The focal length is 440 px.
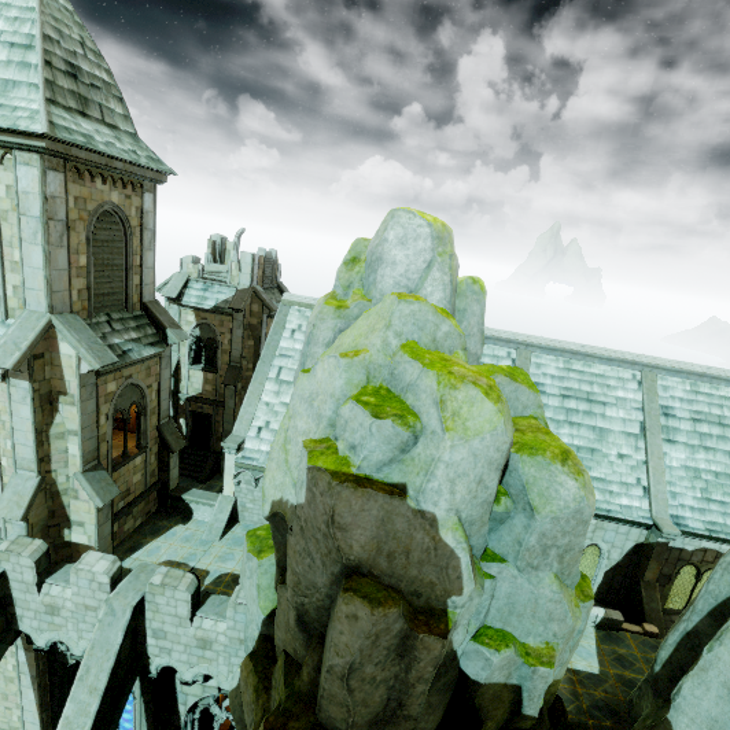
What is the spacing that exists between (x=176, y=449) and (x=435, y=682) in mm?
14189

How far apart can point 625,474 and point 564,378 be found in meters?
4.93

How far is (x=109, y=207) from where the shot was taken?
49.9ft

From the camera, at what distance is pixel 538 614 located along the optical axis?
9.06 metres

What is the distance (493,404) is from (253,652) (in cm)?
898

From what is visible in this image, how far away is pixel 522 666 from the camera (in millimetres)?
9072

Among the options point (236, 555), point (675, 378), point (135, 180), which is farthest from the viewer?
point (675, 378)

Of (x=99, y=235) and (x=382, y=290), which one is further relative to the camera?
(x=99, y=235)

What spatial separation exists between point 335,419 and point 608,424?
1556cm

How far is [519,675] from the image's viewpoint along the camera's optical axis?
9220mm

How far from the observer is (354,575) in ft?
25.1

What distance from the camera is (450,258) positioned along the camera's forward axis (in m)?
11.3

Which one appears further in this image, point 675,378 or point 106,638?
point 675,378

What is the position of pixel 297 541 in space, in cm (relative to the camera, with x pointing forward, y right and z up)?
(883, -133, -355)

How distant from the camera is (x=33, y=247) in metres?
13.3

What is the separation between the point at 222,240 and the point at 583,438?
1038 inches

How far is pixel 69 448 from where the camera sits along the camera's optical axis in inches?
581

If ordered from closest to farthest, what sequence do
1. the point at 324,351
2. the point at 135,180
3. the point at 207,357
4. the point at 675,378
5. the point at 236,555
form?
the point at 324,351 → the point at 135,180 → the point at 236,555 → the point at 675,378 → the point at 207,357

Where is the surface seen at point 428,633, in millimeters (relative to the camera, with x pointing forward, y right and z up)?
(7327, 1111, -4594)

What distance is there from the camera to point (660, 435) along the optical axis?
18.7m

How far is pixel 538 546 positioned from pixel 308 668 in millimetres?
5374

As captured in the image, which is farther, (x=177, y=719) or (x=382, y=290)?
(x=177, y=719)

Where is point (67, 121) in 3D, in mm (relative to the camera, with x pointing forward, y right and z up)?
(13286, -8398, 6912)
